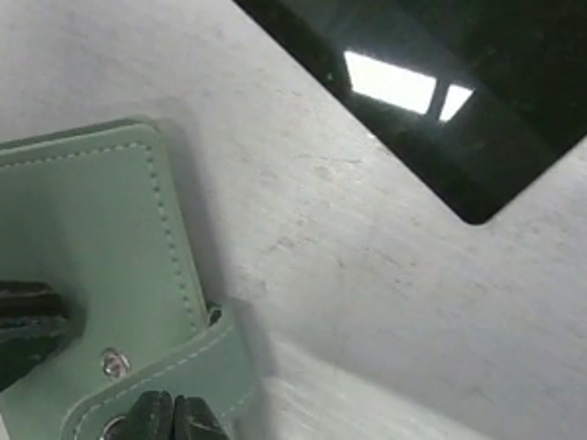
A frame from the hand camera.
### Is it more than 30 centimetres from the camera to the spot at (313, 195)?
no

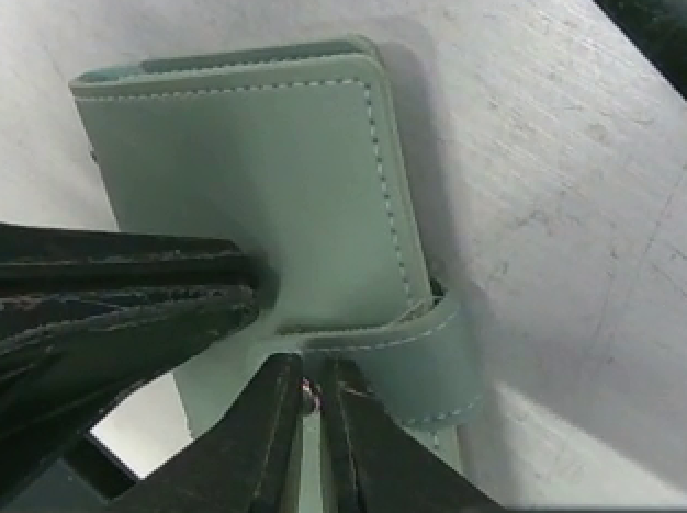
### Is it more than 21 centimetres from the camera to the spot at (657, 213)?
no

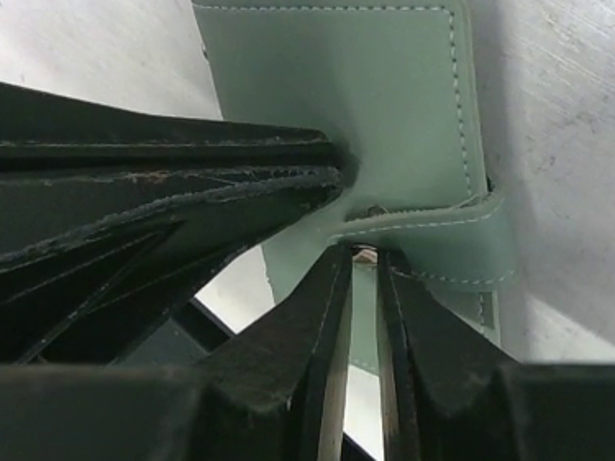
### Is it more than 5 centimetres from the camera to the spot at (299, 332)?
yes

